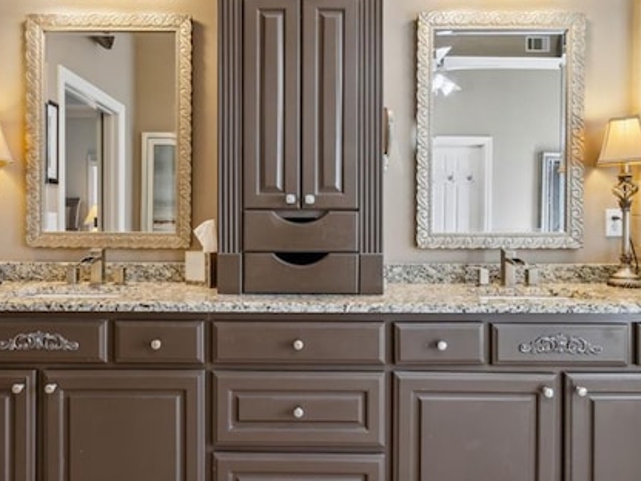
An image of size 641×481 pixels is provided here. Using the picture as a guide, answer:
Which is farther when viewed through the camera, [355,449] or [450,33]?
[450,33]

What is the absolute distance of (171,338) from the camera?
167 cm

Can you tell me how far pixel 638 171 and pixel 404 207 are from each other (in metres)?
1.04

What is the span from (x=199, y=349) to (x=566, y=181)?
1.71 meters

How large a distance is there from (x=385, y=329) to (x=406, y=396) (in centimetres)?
23

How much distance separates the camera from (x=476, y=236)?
2.25 metres

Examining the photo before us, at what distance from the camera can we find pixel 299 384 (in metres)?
1.68

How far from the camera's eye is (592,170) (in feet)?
7.40

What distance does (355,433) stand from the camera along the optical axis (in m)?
1.69

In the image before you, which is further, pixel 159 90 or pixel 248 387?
pixel 159 90

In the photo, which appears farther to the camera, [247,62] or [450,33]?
[450,33]

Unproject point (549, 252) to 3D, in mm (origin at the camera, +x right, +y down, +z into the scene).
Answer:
(1026, 50, 2274)

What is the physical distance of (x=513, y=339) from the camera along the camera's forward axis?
1.68 metres

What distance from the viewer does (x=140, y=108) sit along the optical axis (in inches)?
87.2

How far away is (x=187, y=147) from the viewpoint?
2.22 metres

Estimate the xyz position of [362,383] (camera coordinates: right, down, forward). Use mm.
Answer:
(140, 471, 1684)

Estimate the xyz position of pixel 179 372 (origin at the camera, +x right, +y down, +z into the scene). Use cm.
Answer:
(-47, 43, 167)

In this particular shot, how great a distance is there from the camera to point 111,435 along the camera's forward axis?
1.68 m

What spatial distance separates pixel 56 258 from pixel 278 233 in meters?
1.12

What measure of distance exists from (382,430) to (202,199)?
1240 millimetres

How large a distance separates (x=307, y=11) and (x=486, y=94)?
91 centimetres
